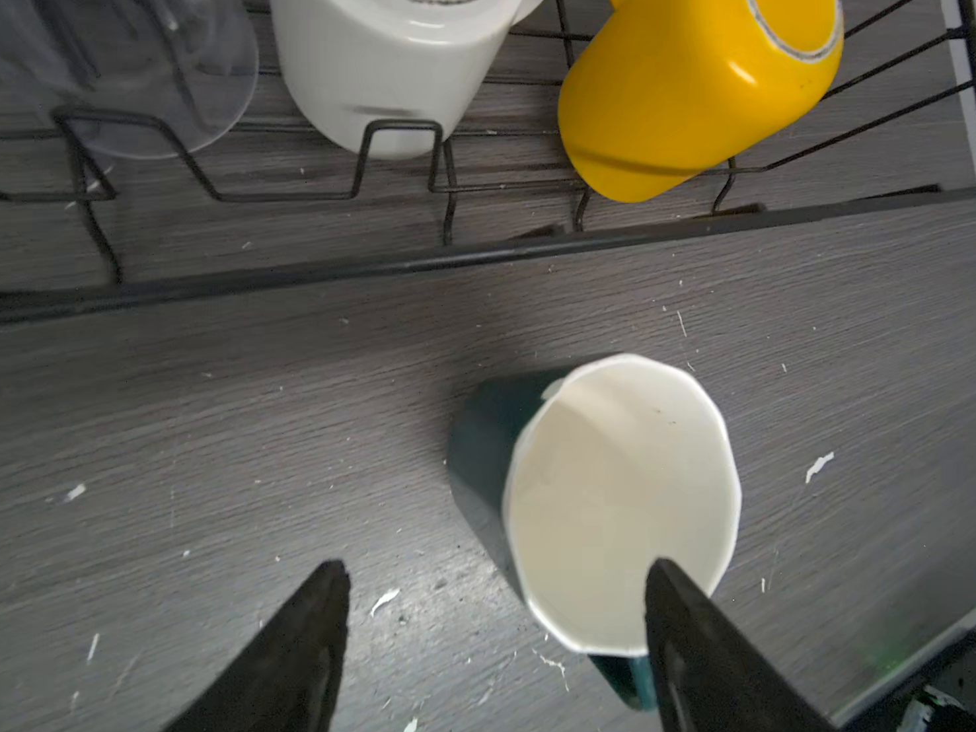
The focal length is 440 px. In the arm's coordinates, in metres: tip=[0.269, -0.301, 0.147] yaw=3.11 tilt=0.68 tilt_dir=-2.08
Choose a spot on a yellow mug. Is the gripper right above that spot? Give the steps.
Yellow mug: pixel (712, 57)
Spot straight below the gripper: (394, 480)
Gap right in the image ≈ 0.087 m
Gap up in the image ≈ 0.148 m
Image right, in the arm's axes = (cos(yaw), sin(yaw)) = (cos(3.11), sin(3.11)) = (-1.000, 0.032)
Image up, in the arm's axes = (-sin(yaw), cos(yaw)) = (-0.032, -1.000)
Move = gap right × image right + gap up × image up = 0.087 × (-1.000, 0.032) + 0.148 × (-0.032, -1.000) = (-0.092, -0.145) m
Target = tip + move = (0.269, -0.301) + (-0.092, -0.145) = (0.177, -0.446) m
Length of the move = √((-0.092)² + (-0.145)²) = 0.172 m
Lined up (within 0.02 m)? 0.172 ≥ 0.02, so no
